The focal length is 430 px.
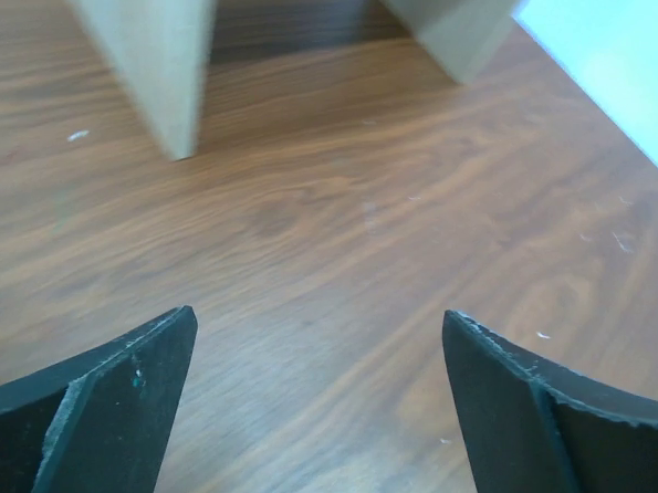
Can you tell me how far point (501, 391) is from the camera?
0.10m

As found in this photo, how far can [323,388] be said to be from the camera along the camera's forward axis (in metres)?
0.30

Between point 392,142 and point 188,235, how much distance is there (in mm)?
238

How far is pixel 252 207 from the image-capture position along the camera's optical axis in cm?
35.3

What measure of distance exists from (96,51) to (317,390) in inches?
13.43

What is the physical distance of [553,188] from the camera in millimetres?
512

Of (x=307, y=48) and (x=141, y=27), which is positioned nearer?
(x=141, y=27)

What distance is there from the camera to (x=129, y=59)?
0.34m

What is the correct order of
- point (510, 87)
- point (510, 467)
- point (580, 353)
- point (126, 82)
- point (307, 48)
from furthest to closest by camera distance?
1. point (510, 87)
2. point (307, 48)
3. point (580, 353)
4. point (126, 82)
5. point (510, 467)

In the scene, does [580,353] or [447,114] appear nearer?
[580,353]

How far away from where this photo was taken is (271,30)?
0.47 meters

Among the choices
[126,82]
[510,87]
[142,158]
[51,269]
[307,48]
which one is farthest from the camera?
[510,87]

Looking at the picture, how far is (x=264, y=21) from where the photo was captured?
478mm

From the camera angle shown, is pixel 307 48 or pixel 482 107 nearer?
pixel 307 48

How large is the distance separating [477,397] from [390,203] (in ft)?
1.01

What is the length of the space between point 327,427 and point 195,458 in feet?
0.28

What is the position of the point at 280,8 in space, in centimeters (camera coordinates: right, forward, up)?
(-5.6, 50.0, 27.7)

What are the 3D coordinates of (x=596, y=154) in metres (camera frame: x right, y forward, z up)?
(0.376, 0.590, 0.130)

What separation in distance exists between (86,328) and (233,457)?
120mm

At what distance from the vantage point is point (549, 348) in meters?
0.39

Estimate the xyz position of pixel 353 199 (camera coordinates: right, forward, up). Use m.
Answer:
(0.022, 0.394, 0.043)

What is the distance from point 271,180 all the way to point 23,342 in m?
0.21

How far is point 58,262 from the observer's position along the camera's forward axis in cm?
28.1
